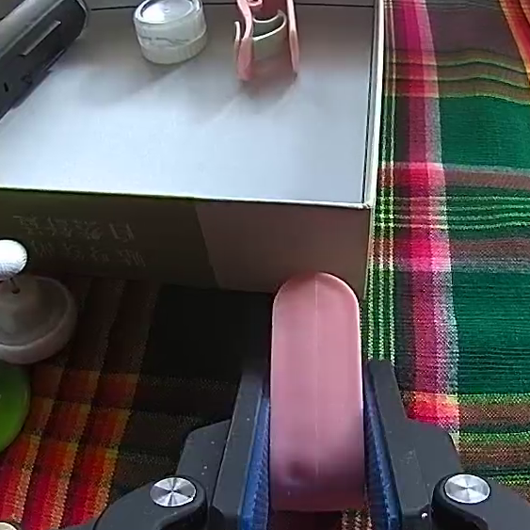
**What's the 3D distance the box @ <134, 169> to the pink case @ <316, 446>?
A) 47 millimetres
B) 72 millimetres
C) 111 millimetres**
C

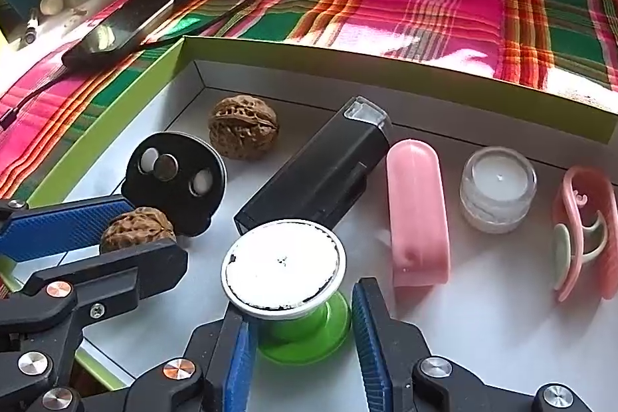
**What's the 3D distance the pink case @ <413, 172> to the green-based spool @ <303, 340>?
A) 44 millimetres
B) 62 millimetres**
B

